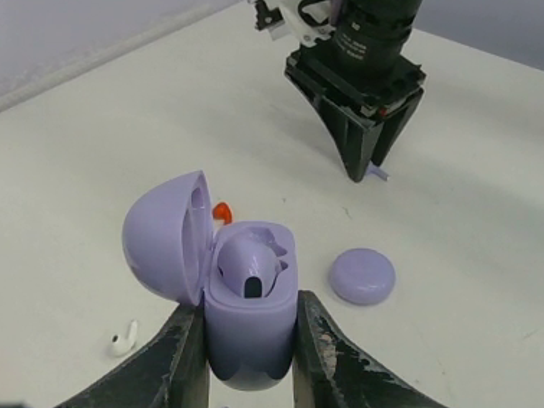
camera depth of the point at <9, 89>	0.635m
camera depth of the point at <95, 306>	0.423m
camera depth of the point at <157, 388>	0.083m
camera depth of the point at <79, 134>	0.594m
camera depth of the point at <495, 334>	0.406m
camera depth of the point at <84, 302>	0.427m
